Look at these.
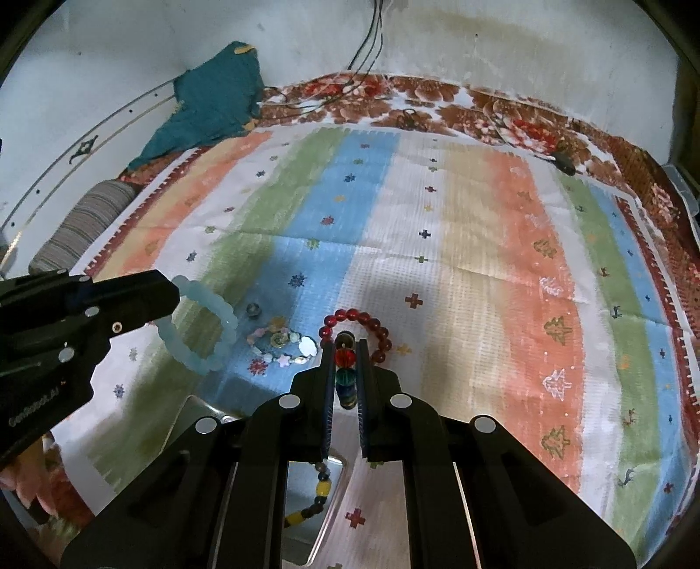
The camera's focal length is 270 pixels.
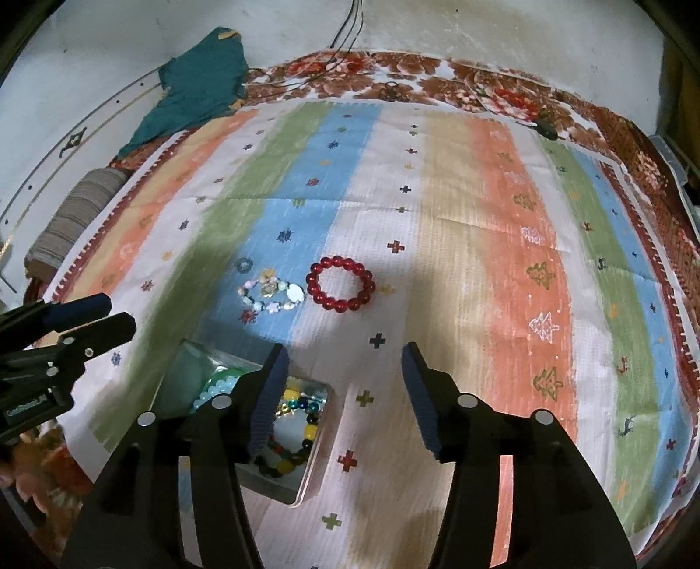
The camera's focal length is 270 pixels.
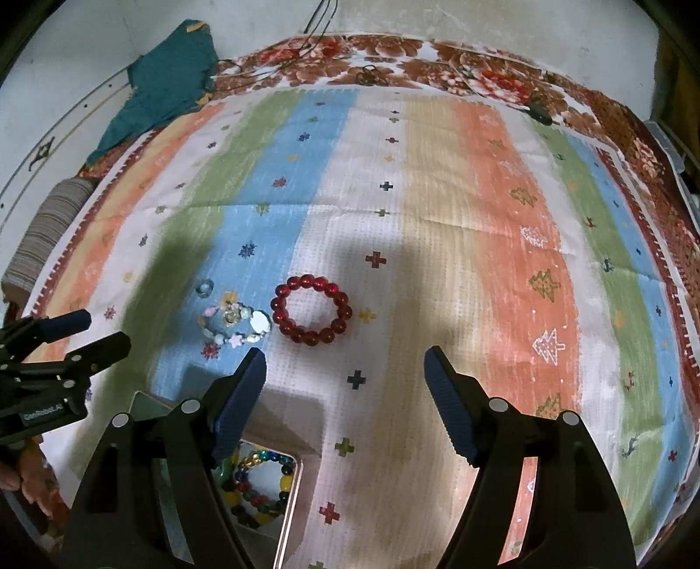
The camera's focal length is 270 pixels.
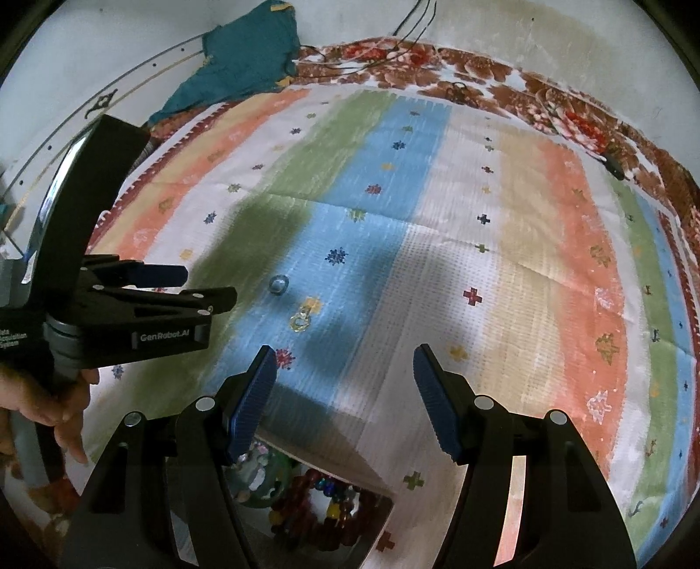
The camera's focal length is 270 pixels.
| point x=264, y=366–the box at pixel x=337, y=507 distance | 14.8 cm |
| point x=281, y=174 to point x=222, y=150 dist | 17.6 cm |
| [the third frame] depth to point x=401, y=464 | 17.0 cm |
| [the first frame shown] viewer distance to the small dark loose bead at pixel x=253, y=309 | 30.6 cm |
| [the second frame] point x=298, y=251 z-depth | 31.9 cm |
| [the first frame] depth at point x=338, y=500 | 17.7 cm |
